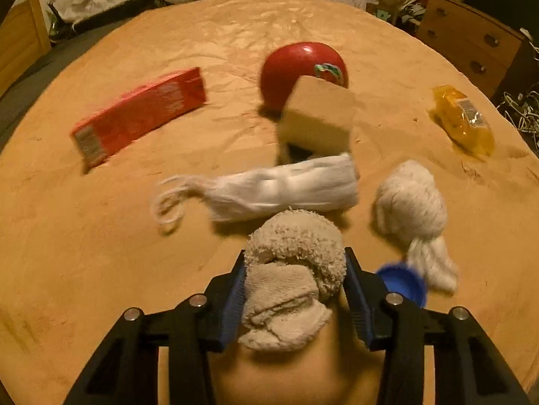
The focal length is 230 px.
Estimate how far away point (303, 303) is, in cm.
8.7
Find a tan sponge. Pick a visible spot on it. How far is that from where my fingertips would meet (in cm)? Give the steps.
Where the fingertips would meet: at (296, 259), depth ≈ 13.1 cm
Tan sponge: at (317, 120), depth ≈ 11.9 cm
Ahead = object depth - fingertip depth = 11.9 - 13.1 = -1.2 cm
Right of the fingertips ≈ 1.1 cm
Down from the fingertips ≈ -7.7 cm
Straight-line distance = sqrt(ahead^2 + right^2 + down^2) = sqrt((-1.2)^2 + 1.1^2 + (-7.7)^2) = 7.9 cm
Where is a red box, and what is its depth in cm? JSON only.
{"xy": [174, 94], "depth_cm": 16.3}
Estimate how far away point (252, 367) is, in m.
0.090
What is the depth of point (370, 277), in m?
0.088
